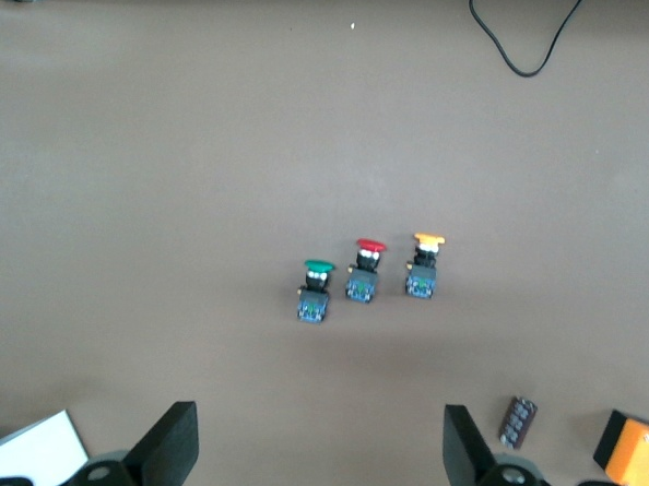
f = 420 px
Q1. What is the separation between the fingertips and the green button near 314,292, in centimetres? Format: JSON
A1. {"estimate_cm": 38.3}

